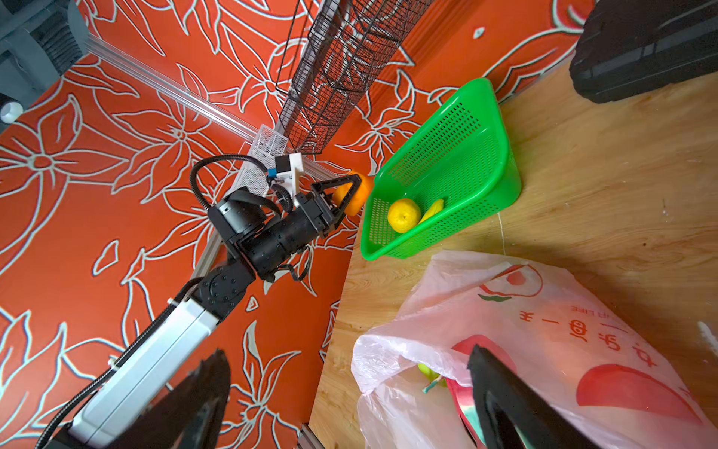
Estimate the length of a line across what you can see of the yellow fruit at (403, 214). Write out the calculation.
Real span ≈ 7.4 cm
Edge pixels: (389, 224), (417, 206)
Apparent span = √((417 - 389)² + (224 - 206)²) = 33 px
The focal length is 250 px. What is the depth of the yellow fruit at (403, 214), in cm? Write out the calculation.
Distance from the camera = focal length · real span / apparent span = 250 · 7.4 / 33 = 56.1 cm
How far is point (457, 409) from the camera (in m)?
0.28
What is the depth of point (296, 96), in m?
0.66
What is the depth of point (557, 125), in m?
0.40
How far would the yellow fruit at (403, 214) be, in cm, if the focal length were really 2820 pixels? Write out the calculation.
Distance from the camera = focal length · real span / apparent span = 2820 · 7.4 / 33 = 632.4 cm
